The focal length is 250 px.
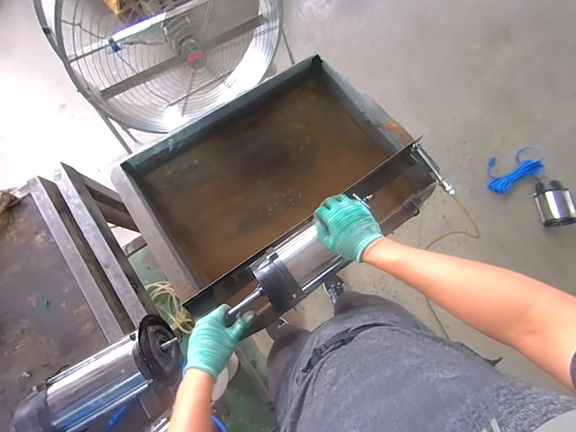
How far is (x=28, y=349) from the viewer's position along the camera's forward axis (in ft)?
1.855

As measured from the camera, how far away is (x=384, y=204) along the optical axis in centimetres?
88.1

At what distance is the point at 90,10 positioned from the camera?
1532 mm

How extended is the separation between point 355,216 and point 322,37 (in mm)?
1764

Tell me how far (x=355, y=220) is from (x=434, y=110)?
1.598m

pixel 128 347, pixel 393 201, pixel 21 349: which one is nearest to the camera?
pixel 128 347

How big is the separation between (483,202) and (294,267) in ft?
4.902

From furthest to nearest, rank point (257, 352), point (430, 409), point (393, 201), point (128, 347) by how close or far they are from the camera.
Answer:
point (257, 352) → point (393, 201) → point (128, 347) → point (430, 409)

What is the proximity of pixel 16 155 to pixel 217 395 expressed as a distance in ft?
6.022

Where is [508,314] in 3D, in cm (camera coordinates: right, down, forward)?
(27.9, 12.4, 31.1)

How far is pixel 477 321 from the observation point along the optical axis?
0.344 meters

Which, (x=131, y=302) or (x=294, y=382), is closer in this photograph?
(x=294, y=382)

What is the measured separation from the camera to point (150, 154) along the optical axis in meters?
0.720

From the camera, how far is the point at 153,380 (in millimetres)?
452

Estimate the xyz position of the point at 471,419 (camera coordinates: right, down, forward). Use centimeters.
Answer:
(14.1, 15.6, 18.9)

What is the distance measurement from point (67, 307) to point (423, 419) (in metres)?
0.738

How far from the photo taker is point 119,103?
90.7 cm

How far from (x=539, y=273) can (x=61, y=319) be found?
203.4cm

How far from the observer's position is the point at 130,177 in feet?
2.283

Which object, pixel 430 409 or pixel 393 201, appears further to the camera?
pixel 393 201

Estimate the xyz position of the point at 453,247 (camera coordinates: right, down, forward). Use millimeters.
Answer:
(950, 179, 1417)

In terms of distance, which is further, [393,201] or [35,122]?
[35,122]

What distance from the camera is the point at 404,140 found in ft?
2.379
